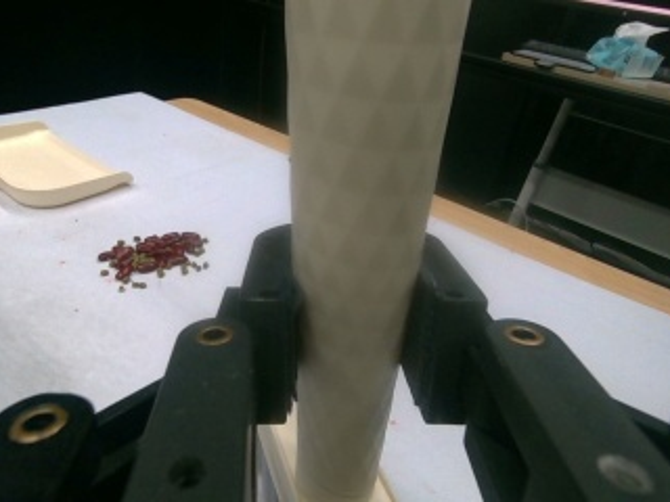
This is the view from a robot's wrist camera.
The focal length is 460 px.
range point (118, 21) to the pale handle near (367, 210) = 1488 mm.
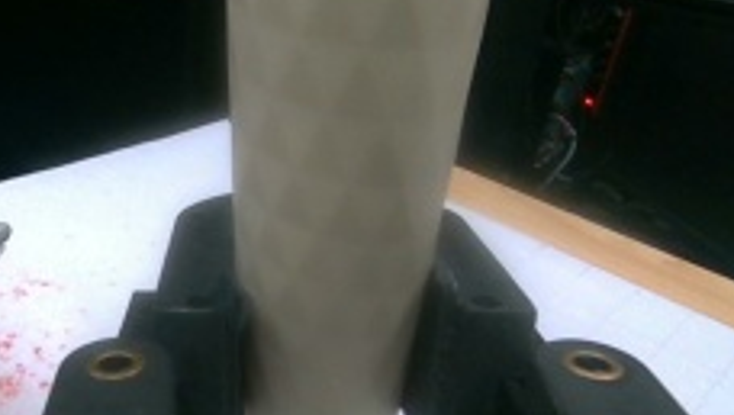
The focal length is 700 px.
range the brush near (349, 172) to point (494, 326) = 24 mm.
